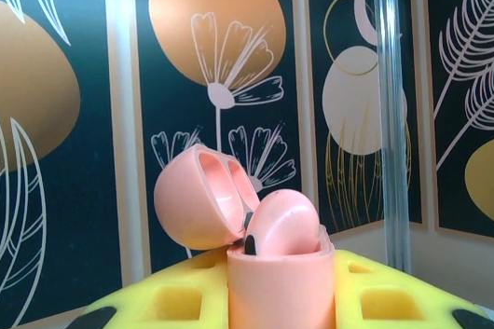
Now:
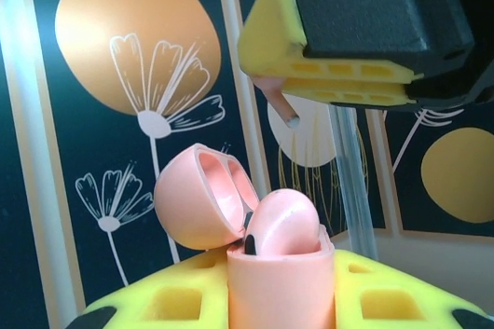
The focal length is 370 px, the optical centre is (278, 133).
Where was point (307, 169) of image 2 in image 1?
[352, 156]
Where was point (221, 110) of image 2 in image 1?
[280, 90]
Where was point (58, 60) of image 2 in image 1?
[148, 30]
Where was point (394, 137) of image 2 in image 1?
[442, 136]
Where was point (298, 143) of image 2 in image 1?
[348, 129]
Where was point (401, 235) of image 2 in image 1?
[436, 232]
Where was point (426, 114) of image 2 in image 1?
[477, 116]
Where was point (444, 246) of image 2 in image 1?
[478, 247]
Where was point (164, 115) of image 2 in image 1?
[230, 88]
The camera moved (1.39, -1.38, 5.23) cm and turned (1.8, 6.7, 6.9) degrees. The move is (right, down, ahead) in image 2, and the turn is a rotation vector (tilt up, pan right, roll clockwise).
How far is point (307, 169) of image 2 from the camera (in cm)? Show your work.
In image 1: (352, 156)
Lens distortion: small
Corrected for the turn = (352, 156) rotated by (-1.8, -6.7, -6.9) degrees = (311, 161)
Disparity in y = 161 − 169 = -8 px, too small to triangulate
Estimated depth ≈ 79.8 cm
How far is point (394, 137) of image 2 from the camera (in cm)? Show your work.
In image 1: (442, 136)
Lens distortion: small
Corrected for the turn = (442, 136) rotated by (-1.8, -6.7, -6.9) degrees = (393, 131)
Disparity in y = 131 − 137 = -6 px, too small to triangulate
Estimated depth ≈ 79.4 cm
